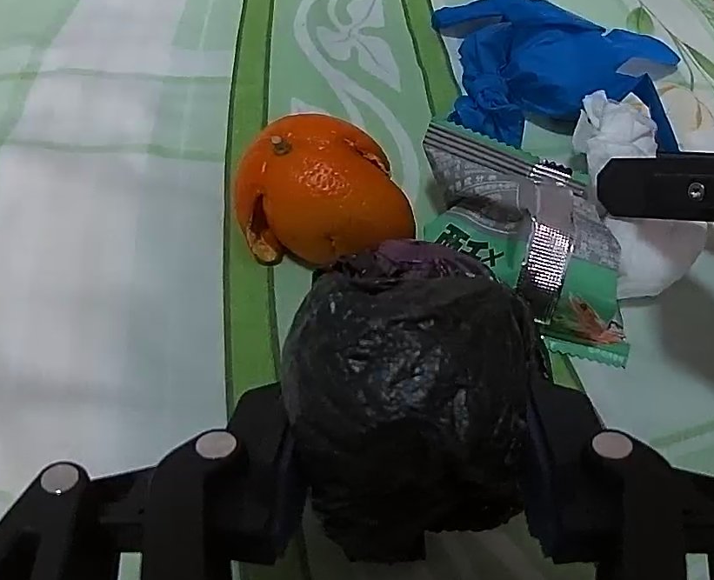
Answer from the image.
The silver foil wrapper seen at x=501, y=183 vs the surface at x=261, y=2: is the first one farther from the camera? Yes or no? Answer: no
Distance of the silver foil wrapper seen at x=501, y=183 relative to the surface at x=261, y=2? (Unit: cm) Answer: 17.3 centimeters
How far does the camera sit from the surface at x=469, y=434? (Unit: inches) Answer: 3.2 inches
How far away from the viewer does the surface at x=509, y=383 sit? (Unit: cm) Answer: 8.8 centimeters
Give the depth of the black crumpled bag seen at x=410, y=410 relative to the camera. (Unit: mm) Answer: 78 millimeters
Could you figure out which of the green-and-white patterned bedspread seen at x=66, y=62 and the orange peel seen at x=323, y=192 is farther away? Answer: the green-and-white patterned bedspread
